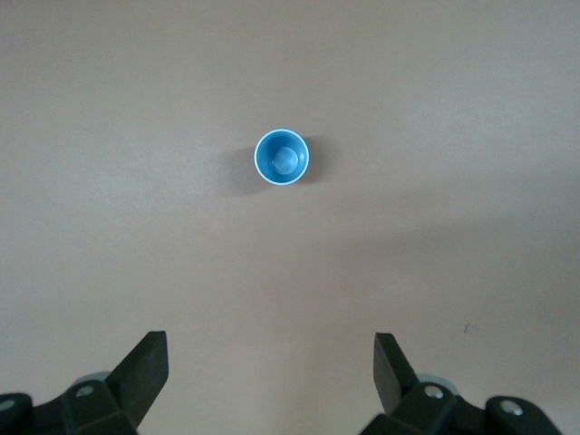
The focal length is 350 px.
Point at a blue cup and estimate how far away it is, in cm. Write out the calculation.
Pixel: (281, 156)
Edge pixels: (281, 129), (281, 184)
Size in pixels = 184 - 129 = 55 px
Real size: about 8.5 cm
Depth = focal length * real size / size in pixels = 350 * 8.5 / 55 = 54.1 cm
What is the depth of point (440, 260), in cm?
62.2
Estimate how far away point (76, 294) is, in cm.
61.7
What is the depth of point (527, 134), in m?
0.600
